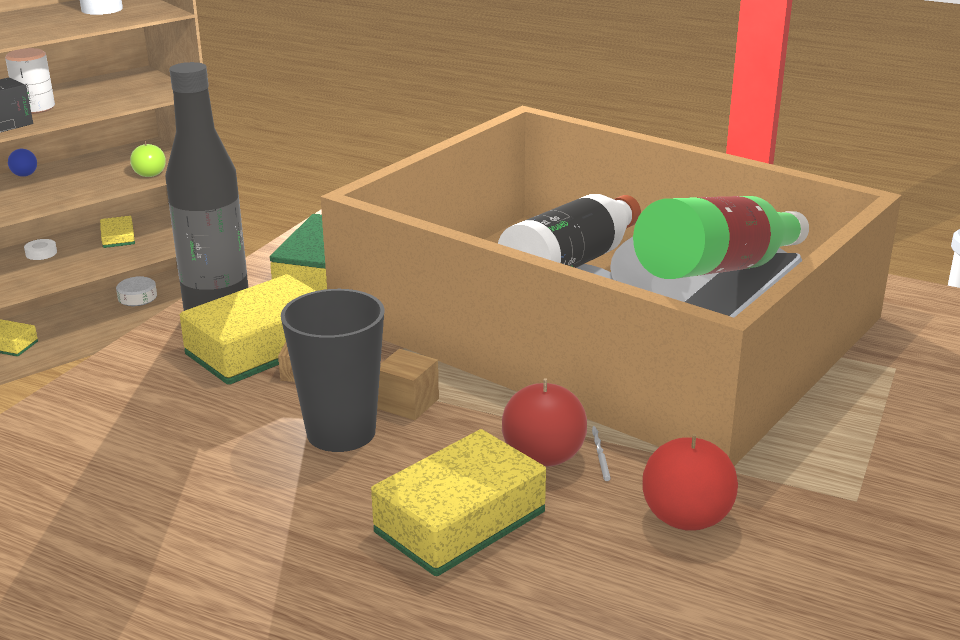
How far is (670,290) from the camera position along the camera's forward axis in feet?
3.527

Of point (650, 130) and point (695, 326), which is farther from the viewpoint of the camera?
point (650, 130)

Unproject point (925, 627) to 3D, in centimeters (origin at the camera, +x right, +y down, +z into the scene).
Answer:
(27.6, 19.0, 75.9)

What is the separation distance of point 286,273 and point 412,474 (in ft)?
1.241

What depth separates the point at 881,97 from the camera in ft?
12.985

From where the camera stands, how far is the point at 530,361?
3.215ft

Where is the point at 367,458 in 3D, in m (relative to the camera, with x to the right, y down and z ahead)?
(-0.084, 0.104, 0.921)

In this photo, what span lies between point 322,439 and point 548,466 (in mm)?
172

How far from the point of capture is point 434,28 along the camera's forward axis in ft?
15.460

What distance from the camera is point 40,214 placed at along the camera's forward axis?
7.689 ft

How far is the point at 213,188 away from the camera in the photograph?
103.8cm

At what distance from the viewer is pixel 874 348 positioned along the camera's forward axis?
41.81 inches

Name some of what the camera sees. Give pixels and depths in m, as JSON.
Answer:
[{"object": "bottle", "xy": [575, 229], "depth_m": 1.042}, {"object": "cup", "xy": [336, 364], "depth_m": 0.882}]

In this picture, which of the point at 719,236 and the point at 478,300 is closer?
the point at 719,236

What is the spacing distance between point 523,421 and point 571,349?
0.093 metres

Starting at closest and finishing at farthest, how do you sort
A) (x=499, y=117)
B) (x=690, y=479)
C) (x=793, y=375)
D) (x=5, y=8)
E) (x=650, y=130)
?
(x=690, y=479) < (x=793, y=375) < (x=499, y=117) < (x=5, y=8) < (x=650, y=130)

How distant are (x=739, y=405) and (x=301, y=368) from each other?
1.043 feet

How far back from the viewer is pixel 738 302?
3.188 ft
